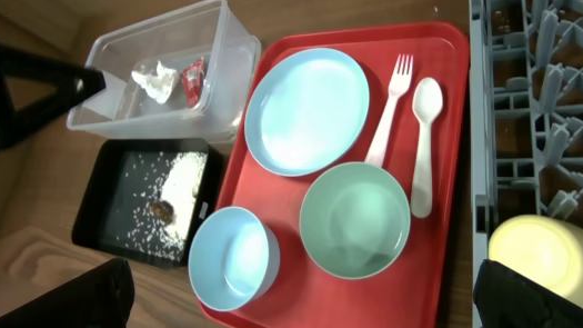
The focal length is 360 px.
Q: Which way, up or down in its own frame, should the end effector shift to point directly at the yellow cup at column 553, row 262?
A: Down.
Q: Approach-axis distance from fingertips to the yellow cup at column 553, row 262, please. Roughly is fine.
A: About 107 mm.
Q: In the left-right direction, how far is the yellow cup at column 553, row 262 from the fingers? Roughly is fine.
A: Right 160 mm.
